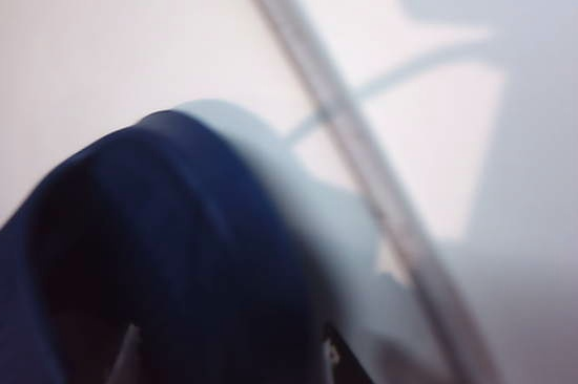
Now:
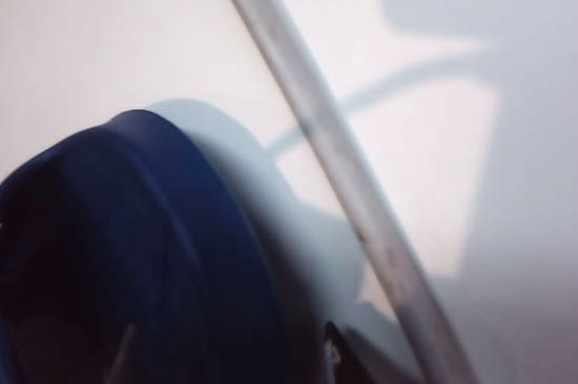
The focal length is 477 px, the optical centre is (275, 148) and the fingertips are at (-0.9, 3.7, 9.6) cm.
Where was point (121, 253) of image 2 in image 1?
[151, 246]
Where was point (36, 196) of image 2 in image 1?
[69, 195]
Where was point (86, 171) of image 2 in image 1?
[118, 169]
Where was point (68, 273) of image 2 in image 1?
[101, 266]
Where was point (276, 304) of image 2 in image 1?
[303, 282]
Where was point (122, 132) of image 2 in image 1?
[155, 131]
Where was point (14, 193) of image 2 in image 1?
[48, 193]
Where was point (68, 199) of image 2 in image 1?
[100, 197]
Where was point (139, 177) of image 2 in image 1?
[173, 170]
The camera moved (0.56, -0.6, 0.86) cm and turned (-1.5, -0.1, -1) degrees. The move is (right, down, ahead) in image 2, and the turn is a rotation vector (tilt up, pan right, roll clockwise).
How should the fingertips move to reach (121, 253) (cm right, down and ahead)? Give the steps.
Same point in image 1: (151, 246)
Lens distortion: small
Without the rotation = (151, 246) rotated by (1.5, 0.1, 1) degrees = (151, 231)
Parallax in x = 151 − 121 = 30 px
Pixels from centre = 151 − 275 = -124 px
Depth = (focal length × move right − pixels from centre × move ahead) ÷ parallax = (477 × 0.56 − (-124) × 0.86) ÷ 30 = (267.12 − (-106.64)) ÷ 30 = 373.76 ÷ 30 = 12.5 cm
Right of the camera = (x − centre x) × depth ÷ focal length = (121 − 275) × 12.5 ÷ 477 = -4.0 cm
Down from the camera = (y − centre y) × depth ÷ focal length = (253 − 148) × 12.5 ÷ 477 = 2.8 cm
Offset = (right, down, depth) − fingertips = (-4.0, 2.8, 12.5) − (-0.9, 3.7, 9.6) = (-3.1, -0.9, 2.9) cm
Between the fingers? no
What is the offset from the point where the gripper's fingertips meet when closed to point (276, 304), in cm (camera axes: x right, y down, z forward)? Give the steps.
Same point in image 1: (303, 282)
Lens distortion: small
Without the rotation = (303, 282) rotated by (1.5, 0.1, 1) degrees = (301, 269)
Parallax in y = 269 − 304 = -35 px
Pixels from centre = 269 − 148 = 121 px
Depth = (focal length × move down − pixels from centre × move ahead) ÷ parallax = (477 × (-0.6) − 121 × 0.86) ÷ (-35) = (-286.2 − 104.06) ÷ (-35) = -390.26 ÷ (-35) = 11.2 cm
Right of the camera = (x − centre x) × depth ÷ focal length = (276 − 275) × 11.2 ÷ 477 = 0.0 cm
Down from the camera = (y − centre y) × depth ÷ focal length = (304 − 148) × 11.2 ÷ 477 = 3.7 cm
Offset = (right, down, depth) − fingertips = (0.0, 3.7, 11.2) − (-0.9, 3.7, 9.6) = (0.9, 0.0, 1.6) cm
Between the fingers? maybe
